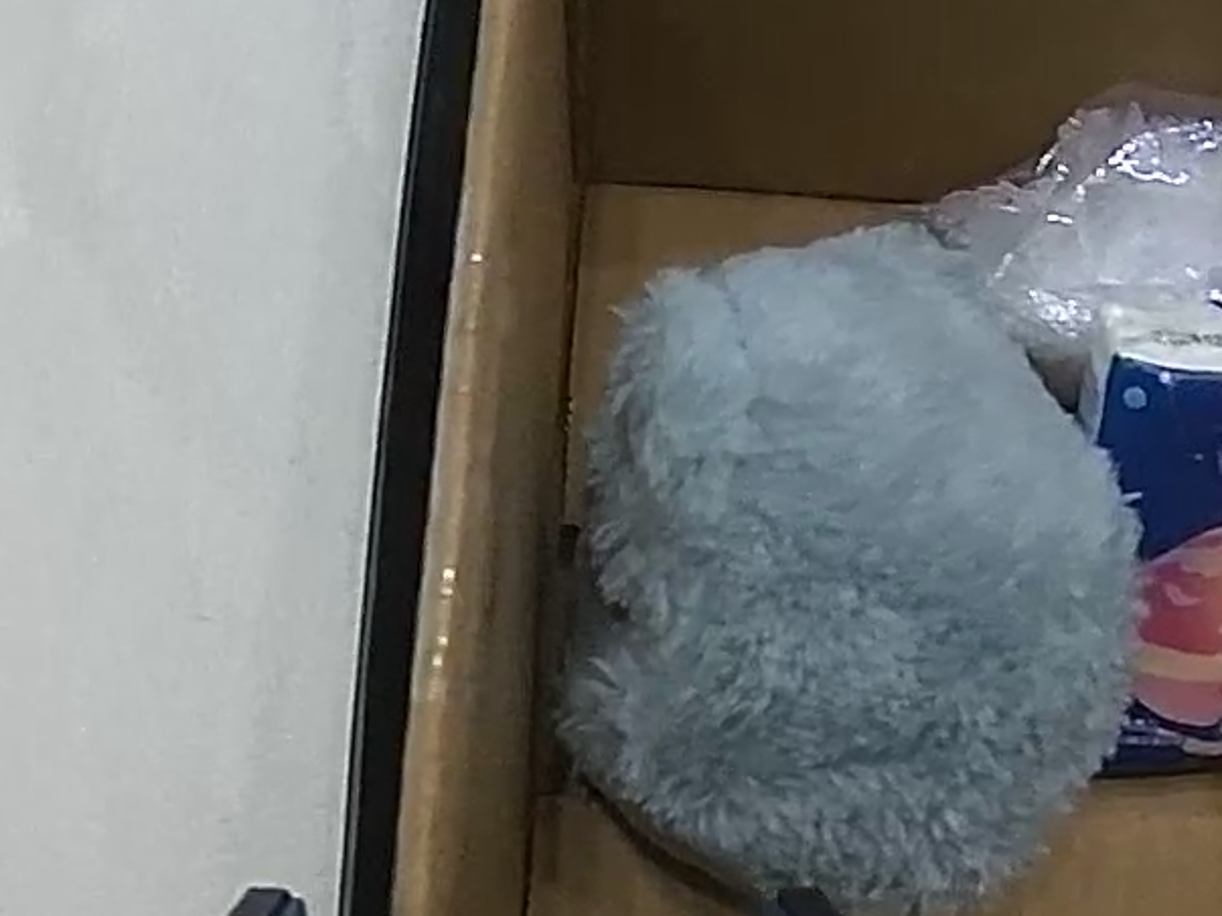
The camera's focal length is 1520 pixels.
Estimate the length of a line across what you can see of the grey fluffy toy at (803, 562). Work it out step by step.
Physical size ≈ 6.2 cm
Edges: (585, 540), (1131, 596)
Size in the image = sqrt((1131 - 585)^2 + (596 - 540)^2) = 549 px
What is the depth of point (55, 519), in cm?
25.2
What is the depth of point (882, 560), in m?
0.152
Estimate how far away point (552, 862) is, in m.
0.208
